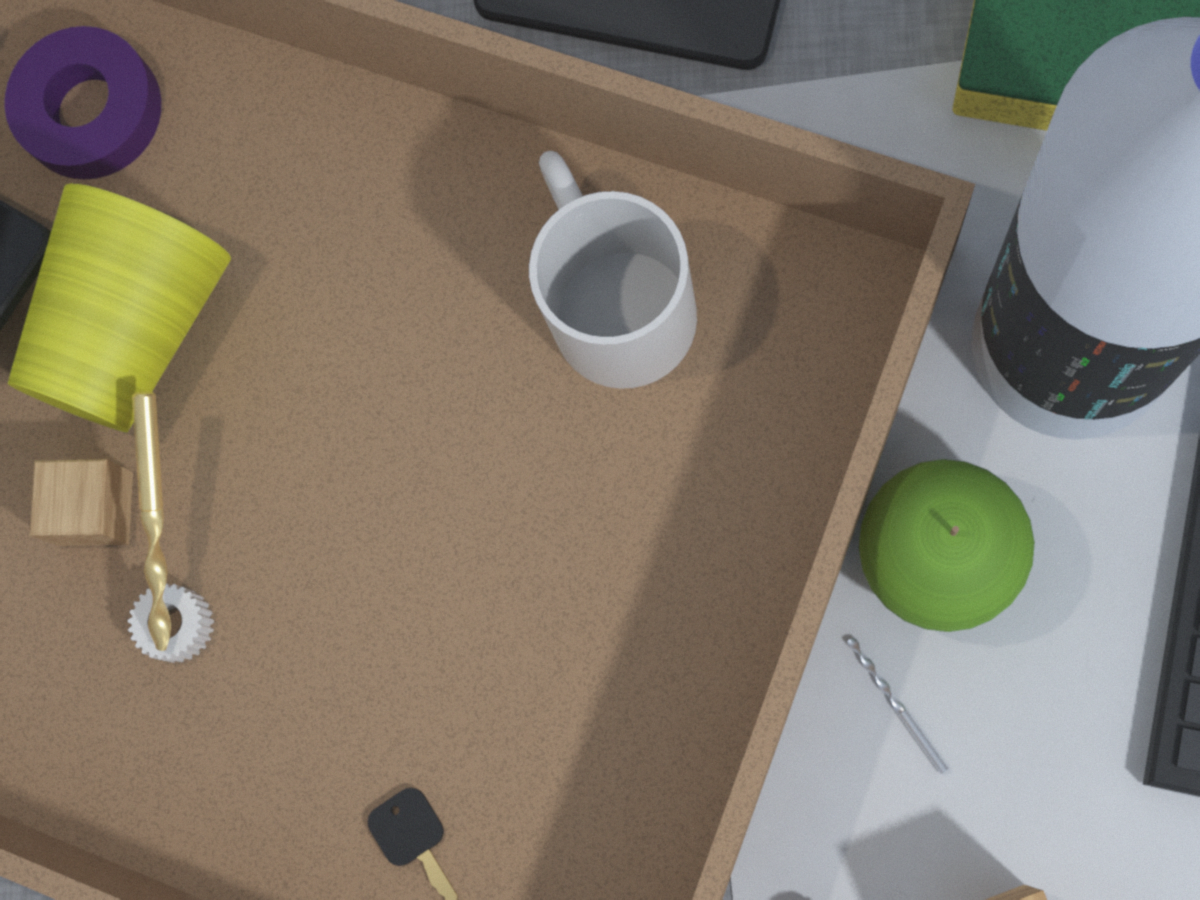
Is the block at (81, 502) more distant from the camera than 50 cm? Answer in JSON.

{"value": true}

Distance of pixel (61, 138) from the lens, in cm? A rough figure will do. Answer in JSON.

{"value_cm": 81}

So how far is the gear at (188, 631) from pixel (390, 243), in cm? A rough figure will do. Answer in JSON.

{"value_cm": 20}

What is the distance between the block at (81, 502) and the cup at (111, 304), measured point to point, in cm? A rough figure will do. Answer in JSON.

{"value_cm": 9}

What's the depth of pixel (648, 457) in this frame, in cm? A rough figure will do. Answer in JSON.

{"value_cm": 77}

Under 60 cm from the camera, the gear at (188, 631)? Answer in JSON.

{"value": false}

